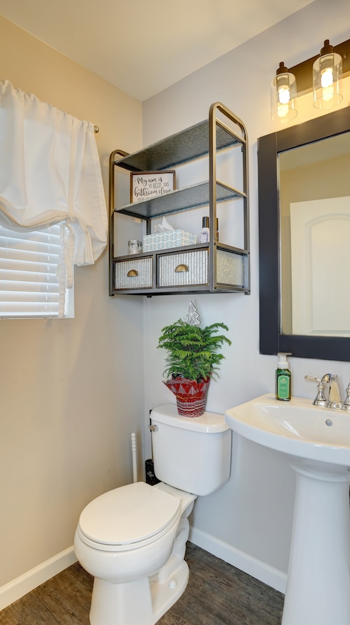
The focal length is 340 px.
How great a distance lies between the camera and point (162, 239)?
161cm

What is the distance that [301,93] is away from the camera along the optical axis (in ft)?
4.62

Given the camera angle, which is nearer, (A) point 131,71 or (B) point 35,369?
(B) point 35,369

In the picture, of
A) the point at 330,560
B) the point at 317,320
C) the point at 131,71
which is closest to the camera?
the point at 330,560

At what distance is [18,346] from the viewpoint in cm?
148

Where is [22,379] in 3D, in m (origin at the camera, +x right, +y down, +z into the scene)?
(-0.67, 0.29, 1.49)

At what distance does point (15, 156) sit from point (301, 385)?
148cm

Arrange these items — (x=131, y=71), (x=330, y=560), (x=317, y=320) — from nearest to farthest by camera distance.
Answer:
1. (x=330, y=560)
2. (x=317, y=320)
3. (x=131, y=71)

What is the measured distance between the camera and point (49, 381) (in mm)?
1585

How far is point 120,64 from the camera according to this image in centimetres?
176

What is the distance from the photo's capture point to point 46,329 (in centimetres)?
158

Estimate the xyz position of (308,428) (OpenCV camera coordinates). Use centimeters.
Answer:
(49, 42, 124)

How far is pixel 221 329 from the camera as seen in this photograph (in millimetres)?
1676

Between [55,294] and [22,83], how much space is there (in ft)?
3.08

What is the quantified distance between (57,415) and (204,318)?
0.86 metres

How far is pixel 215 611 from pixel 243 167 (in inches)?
75.0

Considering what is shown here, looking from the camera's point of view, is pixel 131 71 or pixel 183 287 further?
pixel 131 71

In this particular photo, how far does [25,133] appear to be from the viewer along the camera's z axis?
1.45 m

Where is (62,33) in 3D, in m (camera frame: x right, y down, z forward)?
(-0.51, -1.25, 1.55)

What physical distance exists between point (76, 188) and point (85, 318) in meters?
0.62

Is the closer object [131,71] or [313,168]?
[313,168]

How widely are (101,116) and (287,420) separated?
1769 millimetres

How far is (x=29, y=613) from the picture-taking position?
4.52 ft
